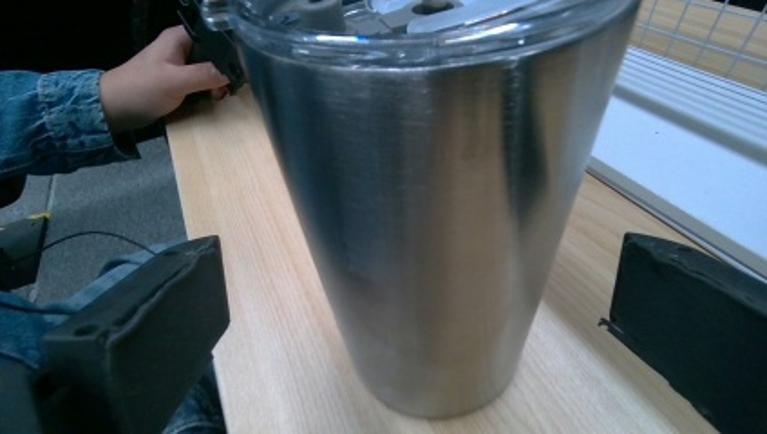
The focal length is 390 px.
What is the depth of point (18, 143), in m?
0.34
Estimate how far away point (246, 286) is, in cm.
23.2
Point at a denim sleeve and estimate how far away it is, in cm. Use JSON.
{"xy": [56, 140], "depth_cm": 34.5}
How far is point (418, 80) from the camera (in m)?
0.07
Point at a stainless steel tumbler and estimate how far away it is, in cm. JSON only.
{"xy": [433, 98], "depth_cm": 7.3}
